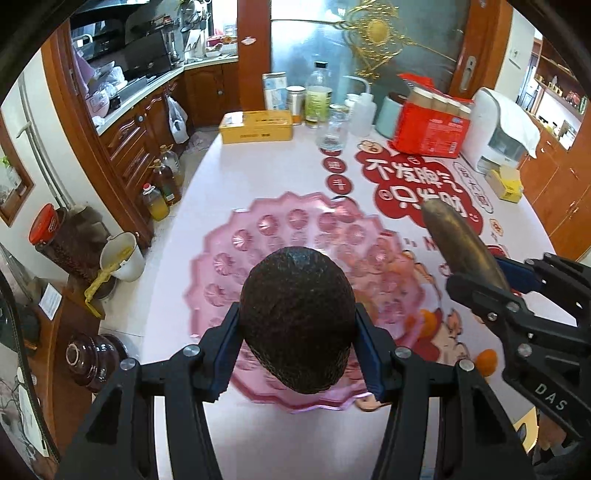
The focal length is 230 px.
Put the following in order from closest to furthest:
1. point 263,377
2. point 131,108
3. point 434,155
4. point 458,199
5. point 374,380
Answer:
point 374,380 → point 263,377 → point 458,199 → point 434,155 → point 131,108

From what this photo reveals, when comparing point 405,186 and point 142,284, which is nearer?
point 405,186

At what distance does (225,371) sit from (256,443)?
0.715ft

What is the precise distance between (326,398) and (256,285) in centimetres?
16.0

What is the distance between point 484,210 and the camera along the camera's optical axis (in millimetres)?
442

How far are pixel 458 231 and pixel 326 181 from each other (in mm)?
357

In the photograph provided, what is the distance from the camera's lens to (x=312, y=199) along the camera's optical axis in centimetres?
31.8

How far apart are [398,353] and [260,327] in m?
0.055

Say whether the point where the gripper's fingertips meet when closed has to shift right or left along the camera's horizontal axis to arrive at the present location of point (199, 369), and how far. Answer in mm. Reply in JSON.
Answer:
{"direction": "left", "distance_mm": 34}

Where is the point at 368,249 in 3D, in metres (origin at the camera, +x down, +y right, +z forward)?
(-0.002, 0.103, 0.304)

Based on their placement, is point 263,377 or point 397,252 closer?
point 263,377

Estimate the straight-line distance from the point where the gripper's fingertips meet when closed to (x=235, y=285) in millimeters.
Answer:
168

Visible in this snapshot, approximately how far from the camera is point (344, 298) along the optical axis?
0.321 ft

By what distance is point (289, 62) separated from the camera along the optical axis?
491 mm

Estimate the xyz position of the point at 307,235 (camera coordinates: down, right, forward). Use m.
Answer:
(-0.022, 0.019, 0.328)

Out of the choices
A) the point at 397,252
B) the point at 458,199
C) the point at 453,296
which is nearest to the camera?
the point at 453,296

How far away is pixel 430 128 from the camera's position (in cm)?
46.2

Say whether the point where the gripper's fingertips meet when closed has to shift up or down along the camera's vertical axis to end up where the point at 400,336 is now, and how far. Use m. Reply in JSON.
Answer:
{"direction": "down", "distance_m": 0.060}

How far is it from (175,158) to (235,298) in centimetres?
148.7

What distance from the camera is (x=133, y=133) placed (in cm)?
95.6

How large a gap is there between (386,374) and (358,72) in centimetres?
75.8

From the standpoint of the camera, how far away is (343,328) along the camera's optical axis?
0.093 meters

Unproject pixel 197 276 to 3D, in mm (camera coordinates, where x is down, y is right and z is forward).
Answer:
(30, -113, 248)

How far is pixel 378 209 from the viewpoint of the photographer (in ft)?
1.330

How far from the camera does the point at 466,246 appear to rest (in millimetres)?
104

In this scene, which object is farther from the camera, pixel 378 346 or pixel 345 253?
pixel 345 253

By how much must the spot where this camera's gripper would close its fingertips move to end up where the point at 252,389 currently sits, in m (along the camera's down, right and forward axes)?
(0.095, -0.038, 0.051)
